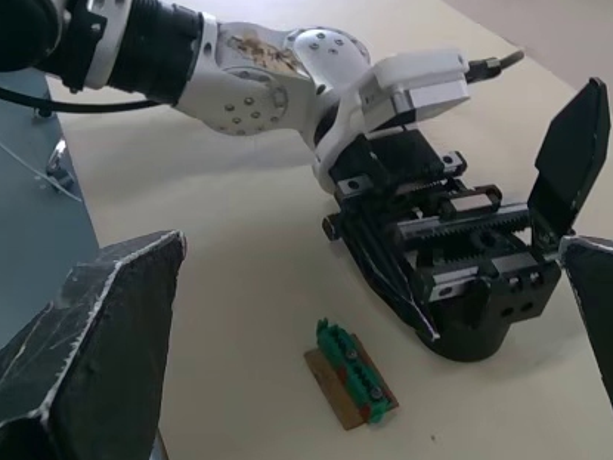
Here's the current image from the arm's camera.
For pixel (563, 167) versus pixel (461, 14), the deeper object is pixel (461, 14).
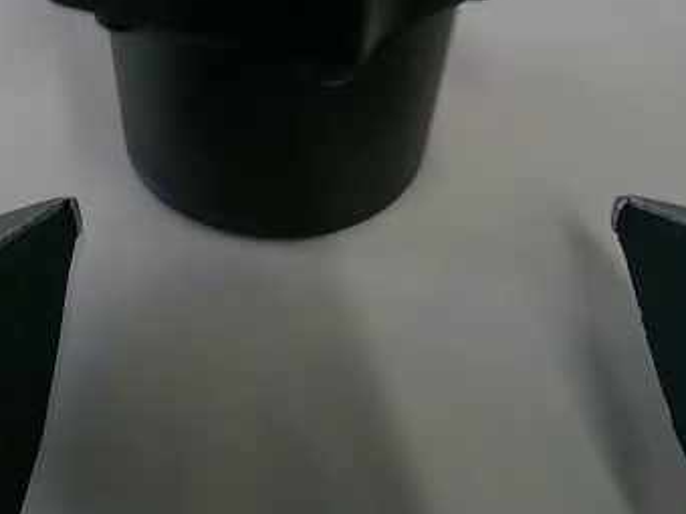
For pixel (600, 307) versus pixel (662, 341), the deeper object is pixel (600, 307).
